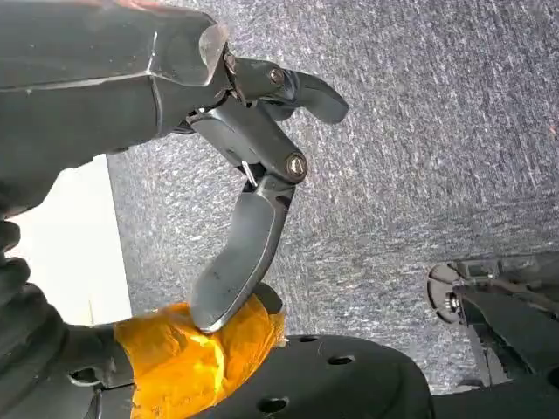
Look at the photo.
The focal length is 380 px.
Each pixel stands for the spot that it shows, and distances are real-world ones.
(1) What is the Euclidean distance between the spot at (333, 227) and the spot at (313, 255)?
Solution: About 7.9 cm, straight-line.
(2) Calculate the distance from the spot at (557, 229) to the spot at (388, 126).
Solution: approx 28.6 cm
(3) How much distance separates the camera from the spot at (333, 227)?
Solution: Roughly 72.2 cm from the viewpoint.
(4) What depth does the camera see the spot at (517, 131) at?
Solution: Depth: 50.7 cm.
(5) I'm wondering how far the spot at (208, 154) is from the spot at (466, 262).
Solution: Close to 63.0 cm.
